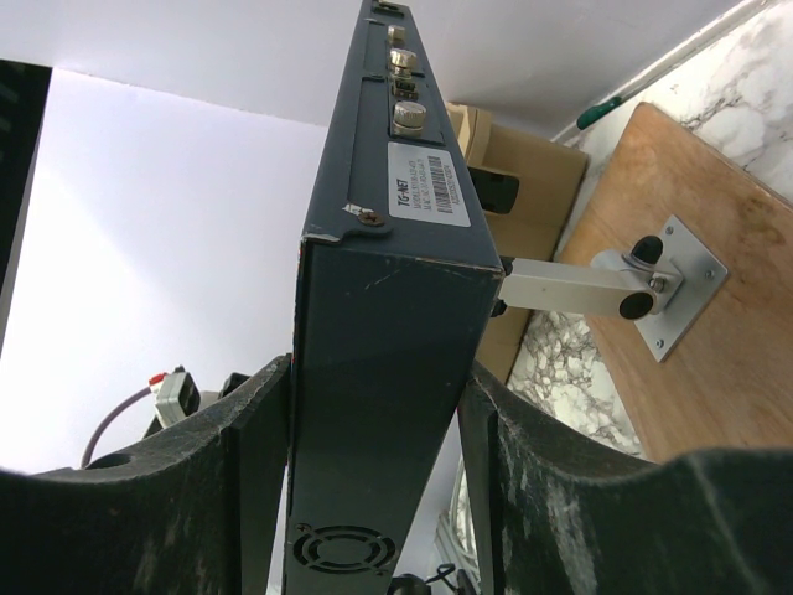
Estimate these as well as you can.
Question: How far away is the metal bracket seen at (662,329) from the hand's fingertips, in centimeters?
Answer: Around 37.0 cm to the metal bracket seen at (662,329).

